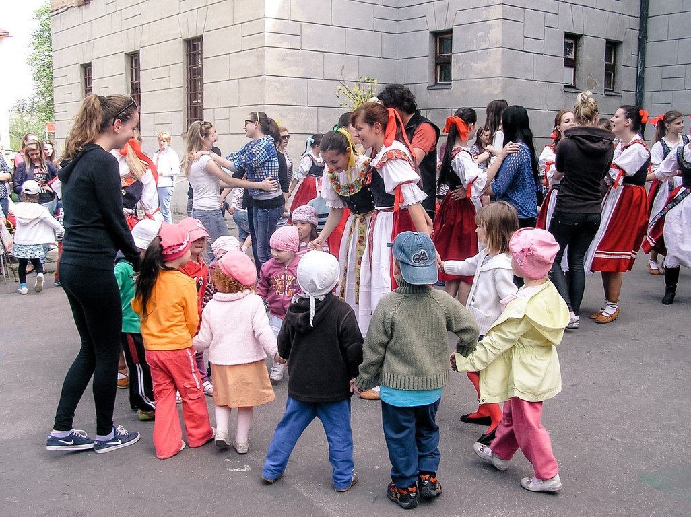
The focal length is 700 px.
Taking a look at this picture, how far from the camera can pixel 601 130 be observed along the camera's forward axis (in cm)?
618

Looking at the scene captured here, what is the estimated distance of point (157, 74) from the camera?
53.4 ft

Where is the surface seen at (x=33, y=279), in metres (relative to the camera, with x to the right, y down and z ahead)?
(-4.27, 0.28, 9.55)

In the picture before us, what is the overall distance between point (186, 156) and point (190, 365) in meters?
3.99

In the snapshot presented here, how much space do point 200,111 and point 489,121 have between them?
10.1m

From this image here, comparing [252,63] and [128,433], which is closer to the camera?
[128,433]

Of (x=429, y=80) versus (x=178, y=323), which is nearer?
(x=178, y=323)

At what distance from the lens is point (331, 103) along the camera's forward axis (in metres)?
13.7

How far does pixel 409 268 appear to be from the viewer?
320cm

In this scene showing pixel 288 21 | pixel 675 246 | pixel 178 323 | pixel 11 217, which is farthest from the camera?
pixel 288 21

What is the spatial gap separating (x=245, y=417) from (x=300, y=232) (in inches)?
81.6

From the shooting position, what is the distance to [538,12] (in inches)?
507

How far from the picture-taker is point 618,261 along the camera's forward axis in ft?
22.2

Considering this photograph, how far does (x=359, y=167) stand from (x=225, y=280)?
1.40 metres

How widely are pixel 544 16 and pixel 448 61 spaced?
1.94 meters

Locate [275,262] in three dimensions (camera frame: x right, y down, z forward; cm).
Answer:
(-51, 3, 509)

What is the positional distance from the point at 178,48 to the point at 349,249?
39.3 ft

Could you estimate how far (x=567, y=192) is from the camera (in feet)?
20.6

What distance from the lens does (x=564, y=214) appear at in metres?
6.30

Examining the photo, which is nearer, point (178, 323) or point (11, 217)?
point (178, 323)

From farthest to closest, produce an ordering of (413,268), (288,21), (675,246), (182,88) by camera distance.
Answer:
(182,88) → (288,21) → (675,246) → (413,268)

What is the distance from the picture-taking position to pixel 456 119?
581cm

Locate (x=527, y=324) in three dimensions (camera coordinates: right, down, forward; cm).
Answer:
(88, 32, 337)
